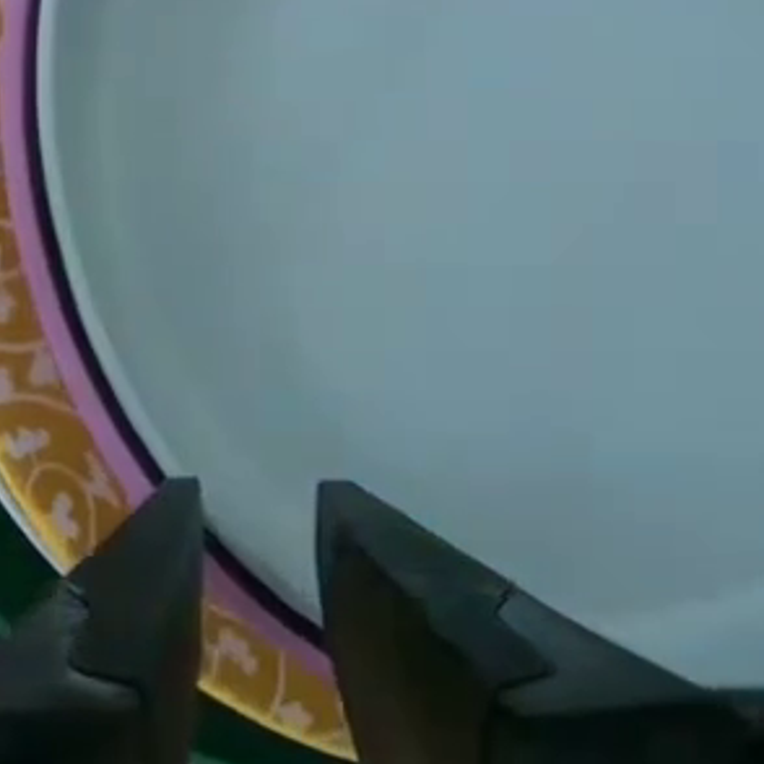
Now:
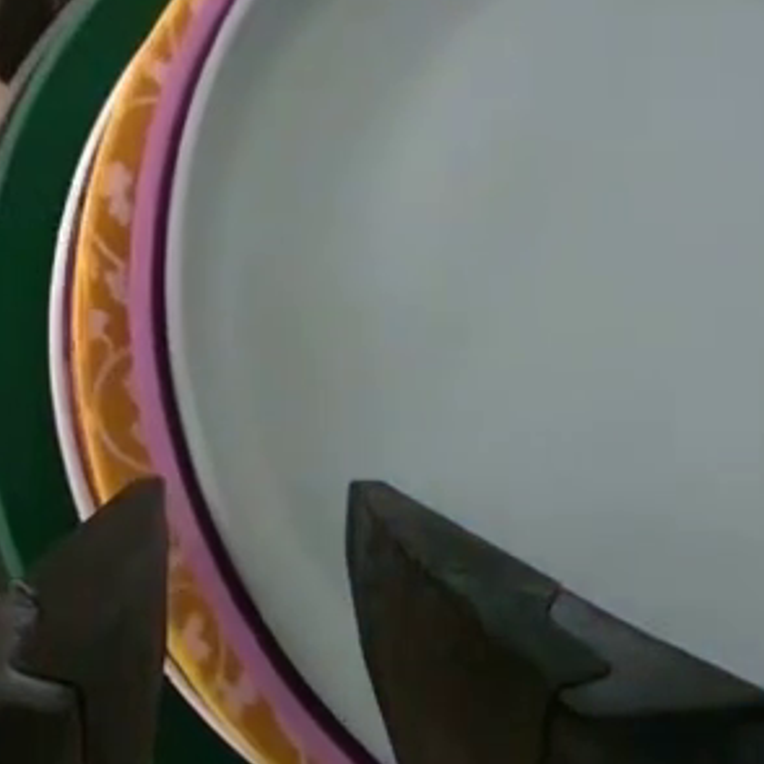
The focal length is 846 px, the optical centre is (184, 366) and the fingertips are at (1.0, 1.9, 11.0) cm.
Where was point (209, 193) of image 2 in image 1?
[76, 55]
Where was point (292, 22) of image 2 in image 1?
out of view
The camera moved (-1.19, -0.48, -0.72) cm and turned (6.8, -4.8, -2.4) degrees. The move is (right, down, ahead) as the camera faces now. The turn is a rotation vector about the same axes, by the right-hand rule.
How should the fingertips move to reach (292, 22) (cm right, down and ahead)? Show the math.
Match in image 1: out of view, so can't triangulate
Depth by eye ≈ 13.6 cm
Right of the camera = (x - centre x) × depth / focal length = (292 - 184) × 13.6 / 846 = 1.7 cm
Down from the camera = (y - centre y) × depth / focal length = (22 - 366) × 13.6 / 846 = -5.5 cm
From the fingertips = (right, down, depth) - fingertips = (1.7, -5.5, 13.6) - (1.0, 1.9, 11.0) = (0.7, -7.4, 2.6) cm
Between the fingers? no
